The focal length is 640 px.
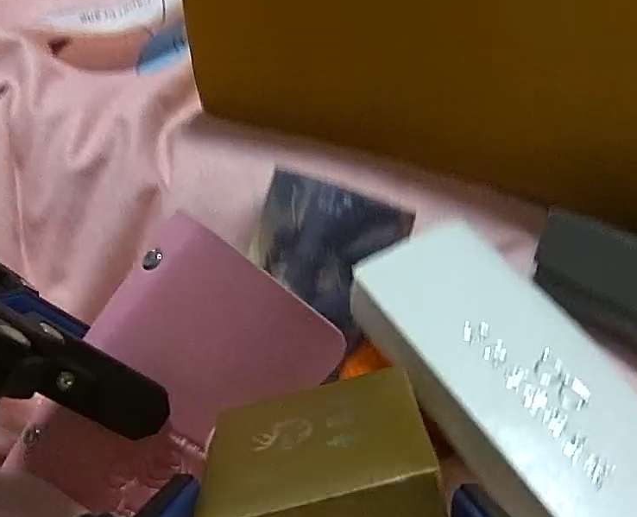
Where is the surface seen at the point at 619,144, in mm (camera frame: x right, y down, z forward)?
(123, -50, 244)

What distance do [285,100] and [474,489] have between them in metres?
0.229

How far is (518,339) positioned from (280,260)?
0.103m

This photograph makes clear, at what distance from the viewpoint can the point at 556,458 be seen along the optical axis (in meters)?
0.167

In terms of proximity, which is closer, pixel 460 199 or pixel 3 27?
pixel 460 199

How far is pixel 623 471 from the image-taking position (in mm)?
161

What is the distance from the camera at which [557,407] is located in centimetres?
17.8

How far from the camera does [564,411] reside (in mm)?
177

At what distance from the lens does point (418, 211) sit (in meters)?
0.280

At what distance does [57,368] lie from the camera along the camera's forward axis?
0.135 meters

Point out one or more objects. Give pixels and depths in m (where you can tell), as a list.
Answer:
- small gold box (332, 494): 0.117 m
- open mustard-yellow container (514, 88): 0.251 m
- long white glasses box (548, 390)

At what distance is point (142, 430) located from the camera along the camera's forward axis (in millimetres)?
160

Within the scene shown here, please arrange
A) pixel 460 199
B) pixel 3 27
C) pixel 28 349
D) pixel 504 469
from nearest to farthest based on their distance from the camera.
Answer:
pixel 28 349 → pixel 504 469 → pixel 460 199 → pixel 3 27

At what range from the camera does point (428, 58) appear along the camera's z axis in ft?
0.851

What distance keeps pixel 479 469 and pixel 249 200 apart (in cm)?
15.7

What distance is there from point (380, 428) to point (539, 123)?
17.4 cm

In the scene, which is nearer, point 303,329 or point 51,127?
point 303,329

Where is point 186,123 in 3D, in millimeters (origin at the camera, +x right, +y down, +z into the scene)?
(-69, -71, 329)
